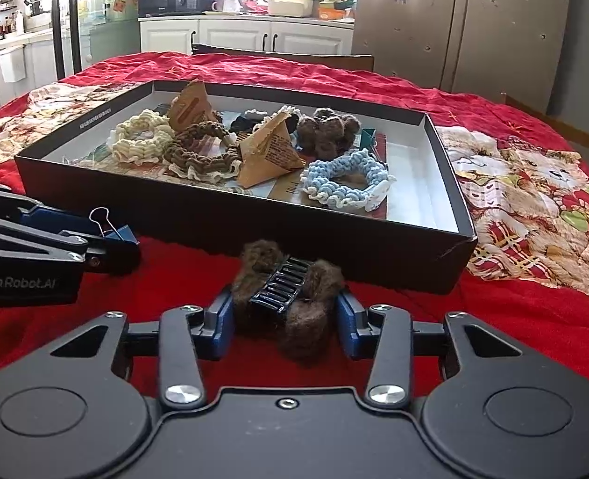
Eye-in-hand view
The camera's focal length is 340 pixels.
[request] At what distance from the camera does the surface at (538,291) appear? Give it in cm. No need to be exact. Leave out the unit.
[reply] 19
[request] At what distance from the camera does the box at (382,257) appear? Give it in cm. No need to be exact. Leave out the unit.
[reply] 18
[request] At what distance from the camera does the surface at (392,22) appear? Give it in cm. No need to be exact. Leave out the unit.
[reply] 116
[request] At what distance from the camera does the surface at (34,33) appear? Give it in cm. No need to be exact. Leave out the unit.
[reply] 179
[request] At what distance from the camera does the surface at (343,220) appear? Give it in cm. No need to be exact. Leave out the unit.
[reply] 17
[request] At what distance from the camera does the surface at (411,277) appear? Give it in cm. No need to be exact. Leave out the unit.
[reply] 18
